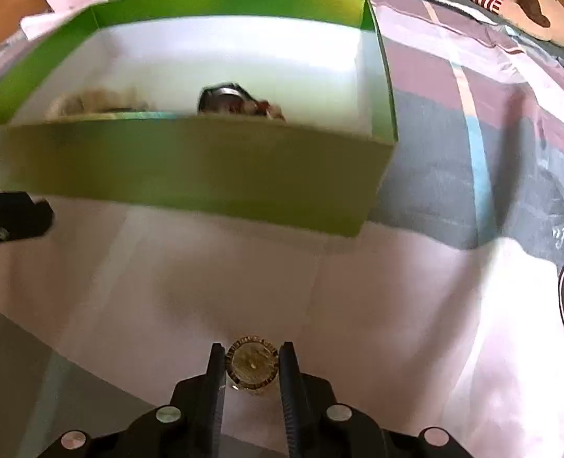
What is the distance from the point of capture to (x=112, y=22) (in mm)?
253

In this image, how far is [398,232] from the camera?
0.18 meters

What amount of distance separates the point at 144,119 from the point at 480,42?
527 mm

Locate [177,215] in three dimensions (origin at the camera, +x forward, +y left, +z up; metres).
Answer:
(0.178, 0.060, 0.008)

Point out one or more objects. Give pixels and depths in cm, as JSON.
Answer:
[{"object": "gold watch", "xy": [252, 360], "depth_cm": 12.3}]

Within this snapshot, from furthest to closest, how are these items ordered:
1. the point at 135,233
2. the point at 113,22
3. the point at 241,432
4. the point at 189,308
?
the point at 113,22 → the point at 135,233 → the point at 189,308 → the point at 241,432

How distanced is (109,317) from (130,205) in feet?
0.23

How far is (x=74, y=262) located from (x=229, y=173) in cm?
10.8

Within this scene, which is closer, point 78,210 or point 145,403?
point 145,403

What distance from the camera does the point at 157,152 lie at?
139 millimetres

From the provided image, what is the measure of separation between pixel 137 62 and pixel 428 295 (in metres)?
0.33

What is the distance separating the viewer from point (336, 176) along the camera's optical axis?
136 millimetres

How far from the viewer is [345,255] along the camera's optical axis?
0.555ft

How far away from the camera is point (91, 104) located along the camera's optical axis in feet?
0.70

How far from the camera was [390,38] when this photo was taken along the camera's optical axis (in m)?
0.33

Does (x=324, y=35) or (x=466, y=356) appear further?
(x=324, y=35)

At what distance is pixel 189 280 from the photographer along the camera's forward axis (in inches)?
6.22

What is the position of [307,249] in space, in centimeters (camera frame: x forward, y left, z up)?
(17.0, -1.3, -1.1)
